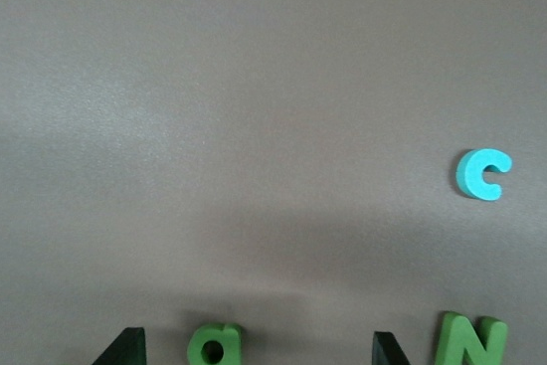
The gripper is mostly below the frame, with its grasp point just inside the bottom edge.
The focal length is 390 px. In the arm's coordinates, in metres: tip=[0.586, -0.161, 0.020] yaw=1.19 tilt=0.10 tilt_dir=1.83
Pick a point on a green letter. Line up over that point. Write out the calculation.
Green letter: at (457, 336)
Going straight down, the gripper lands at: (258, 328)
Error right in the image ≈ 0.098 m
Error up in the image ≈ -0.006 m
Image right, in the arm's axes = (cos(yaw), sin(yaw)) = (cos(1.19), sin(1.19)) = (0.372, 0.928)
Image up, in the arm's axes = (-sin(yaw), cos(yaw)) = (-0.928, 0.372)
Move = error right × image right + error up × image up = 0.098 × (0.372, 0.928) + (-0.006) × (-0.928, 0.372) = (0.042, 0.089) m
Goal = tip + move = (0.586, -0.161) + (0.042, 0.089) = (0.628, -0.072) m
Distance to move = √(0.042² + 0.089²) = 0.098 m
Lined up before the move (within 0.02 m)? 0.098 ≥ 0.02, so no
